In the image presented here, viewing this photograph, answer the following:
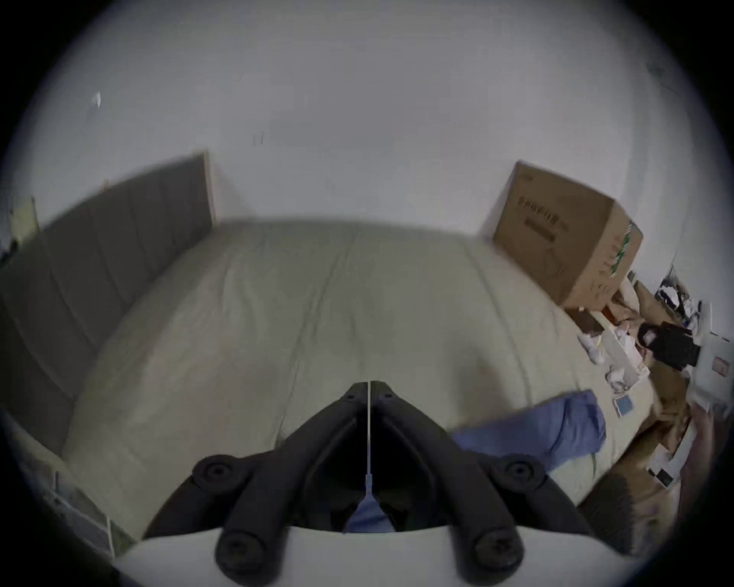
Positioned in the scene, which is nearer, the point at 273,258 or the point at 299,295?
the point at 299,295

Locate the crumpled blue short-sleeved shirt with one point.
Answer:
[556, 433]

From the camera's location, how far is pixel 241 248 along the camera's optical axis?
75.7 centimetres

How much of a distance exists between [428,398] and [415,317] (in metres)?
0.212

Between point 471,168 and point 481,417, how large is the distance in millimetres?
1044

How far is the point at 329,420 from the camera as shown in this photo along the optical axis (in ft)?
0.244

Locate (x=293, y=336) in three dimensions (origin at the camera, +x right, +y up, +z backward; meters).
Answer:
(-0.155, -0.088, -0.431)

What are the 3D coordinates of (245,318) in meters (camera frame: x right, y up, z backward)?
(-0.284, -0.057, -0.455)

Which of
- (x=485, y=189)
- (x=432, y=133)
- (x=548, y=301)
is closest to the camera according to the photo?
(x=548, y=301)

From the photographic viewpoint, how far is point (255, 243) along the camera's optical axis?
0.793 m

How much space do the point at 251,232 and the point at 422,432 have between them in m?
1.057

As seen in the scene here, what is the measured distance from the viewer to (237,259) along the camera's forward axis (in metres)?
0.681

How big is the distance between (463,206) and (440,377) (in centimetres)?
93.4

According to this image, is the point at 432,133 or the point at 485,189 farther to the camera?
the point at 485,189

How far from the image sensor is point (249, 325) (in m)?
0.440

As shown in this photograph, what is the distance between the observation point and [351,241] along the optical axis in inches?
33.49

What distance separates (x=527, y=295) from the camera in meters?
0.656

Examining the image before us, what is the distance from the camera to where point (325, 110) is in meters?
0.670
